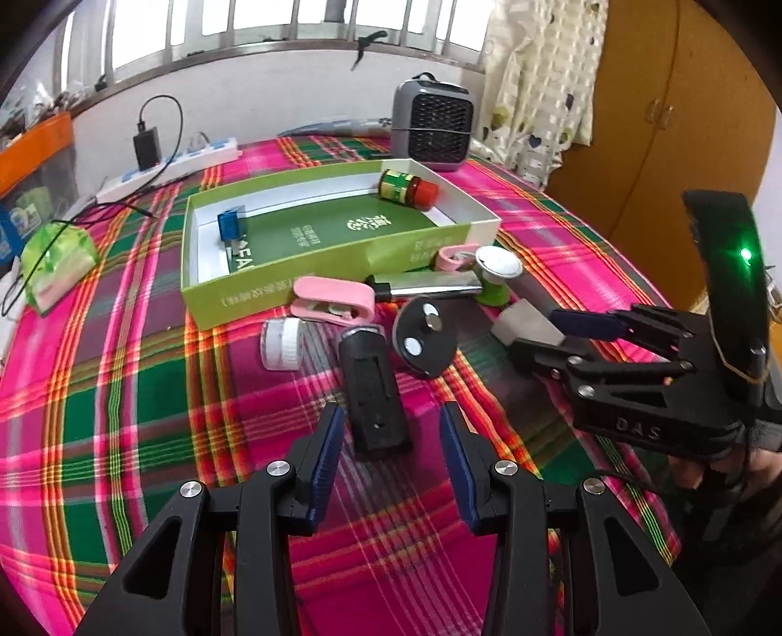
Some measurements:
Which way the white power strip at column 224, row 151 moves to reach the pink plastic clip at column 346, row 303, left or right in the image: right.
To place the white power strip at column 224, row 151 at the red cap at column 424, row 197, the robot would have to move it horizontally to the right in the image.
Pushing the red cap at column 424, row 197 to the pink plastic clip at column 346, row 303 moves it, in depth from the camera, closer
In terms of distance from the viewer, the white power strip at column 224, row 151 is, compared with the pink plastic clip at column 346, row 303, farther.
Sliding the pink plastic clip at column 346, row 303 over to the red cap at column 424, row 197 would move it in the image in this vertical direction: up.
